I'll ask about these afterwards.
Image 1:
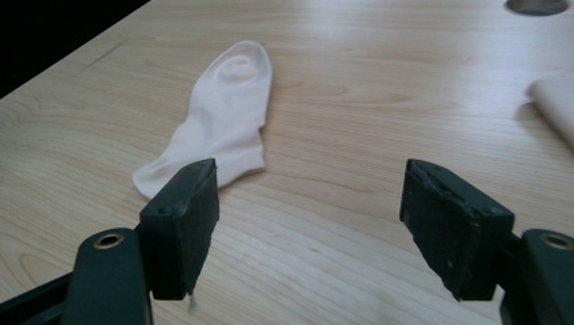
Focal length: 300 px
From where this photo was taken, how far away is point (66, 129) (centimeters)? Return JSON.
{"answer_cm": 29.7}
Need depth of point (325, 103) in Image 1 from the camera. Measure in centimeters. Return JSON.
{"answer_cm": 24.5}
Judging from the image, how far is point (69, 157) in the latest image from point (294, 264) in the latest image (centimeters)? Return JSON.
{"answer_cm": 23.4}
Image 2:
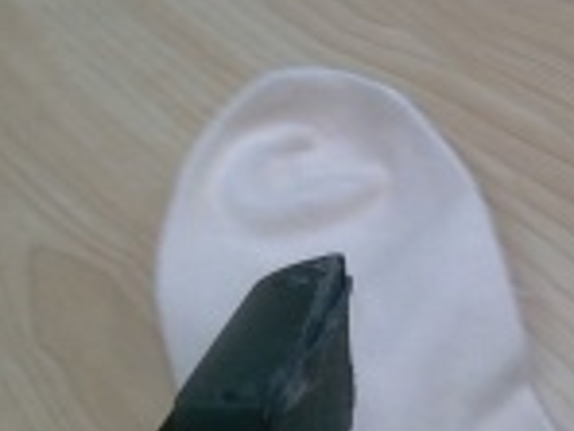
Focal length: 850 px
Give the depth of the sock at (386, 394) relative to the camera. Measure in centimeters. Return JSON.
{"answer_cm": 17.1}
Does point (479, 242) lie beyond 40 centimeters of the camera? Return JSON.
{"answer": false}
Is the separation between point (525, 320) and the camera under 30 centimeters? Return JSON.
{"answer": true}
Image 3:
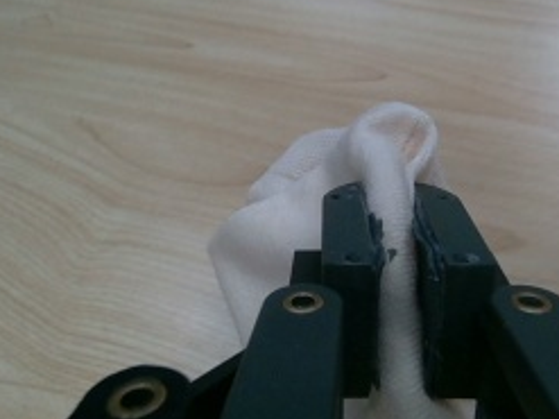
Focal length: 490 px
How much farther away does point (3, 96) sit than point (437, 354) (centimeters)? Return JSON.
{"answer_cm": 17.7}
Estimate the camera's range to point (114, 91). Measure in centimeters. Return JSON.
{"answer_cm": 23.7}
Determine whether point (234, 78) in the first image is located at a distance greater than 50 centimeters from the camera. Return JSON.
{"answer": false}
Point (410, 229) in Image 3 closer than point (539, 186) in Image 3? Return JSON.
{"answer": true}
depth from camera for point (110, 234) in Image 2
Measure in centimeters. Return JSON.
{"answer_cm": 24.3}
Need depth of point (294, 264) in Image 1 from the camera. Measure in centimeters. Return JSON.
{"answer_cm": 16.3}
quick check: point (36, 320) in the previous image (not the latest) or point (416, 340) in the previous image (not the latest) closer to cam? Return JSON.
{"answer": "point (416, 340) in the previous image (not the latest)"}
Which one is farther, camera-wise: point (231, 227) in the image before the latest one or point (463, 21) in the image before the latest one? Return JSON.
{"answer": "point (463, 21) in the image before the latest one"}
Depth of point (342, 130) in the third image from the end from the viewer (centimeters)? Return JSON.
{"answer_cm": 22.2}
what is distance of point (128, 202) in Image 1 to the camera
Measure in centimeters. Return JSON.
{"answer_cm": 21.6}
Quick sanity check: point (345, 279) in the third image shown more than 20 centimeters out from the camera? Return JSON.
{"answer": false}
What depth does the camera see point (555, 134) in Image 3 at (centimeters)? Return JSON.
{"answer_cm": 16.6}
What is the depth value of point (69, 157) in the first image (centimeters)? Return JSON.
{"answer_cm": 26.5}
